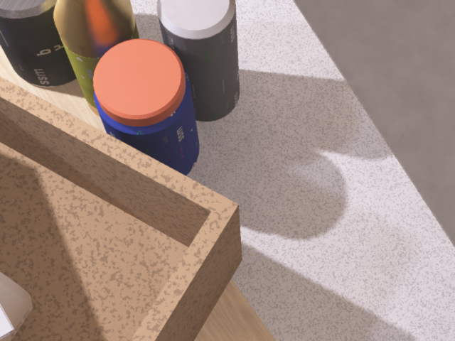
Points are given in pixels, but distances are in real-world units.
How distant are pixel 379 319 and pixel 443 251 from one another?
7.2 centimetres

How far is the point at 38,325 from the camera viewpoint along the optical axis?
0.623m

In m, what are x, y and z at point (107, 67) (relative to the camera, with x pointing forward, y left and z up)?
(0.567, 0.079, 0.068)

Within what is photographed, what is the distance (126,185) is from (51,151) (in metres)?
0.070

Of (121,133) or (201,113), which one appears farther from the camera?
(201,113)

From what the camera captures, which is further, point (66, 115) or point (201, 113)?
point (201, 113)

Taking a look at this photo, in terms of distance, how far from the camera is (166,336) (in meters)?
0.521

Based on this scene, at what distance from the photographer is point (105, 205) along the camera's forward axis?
657mm

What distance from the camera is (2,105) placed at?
580 mm

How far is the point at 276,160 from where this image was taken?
2.200 ft

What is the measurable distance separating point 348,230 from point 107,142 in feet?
0.670

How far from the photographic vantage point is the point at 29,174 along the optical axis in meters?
0.669

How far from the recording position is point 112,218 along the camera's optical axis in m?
0.653

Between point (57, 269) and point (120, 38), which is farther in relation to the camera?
point (57, 269)

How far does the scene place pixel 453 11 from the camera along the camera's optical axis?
4.880 ft

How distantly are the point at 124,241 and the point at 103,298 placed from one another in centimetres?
4.6

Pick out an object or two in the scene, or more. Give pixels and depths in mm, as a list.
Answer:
- jar (148, 102): 556 mm

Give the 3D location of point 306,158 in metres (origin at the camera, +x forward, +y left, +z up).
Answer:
(0.670, -0.062, 0.009)
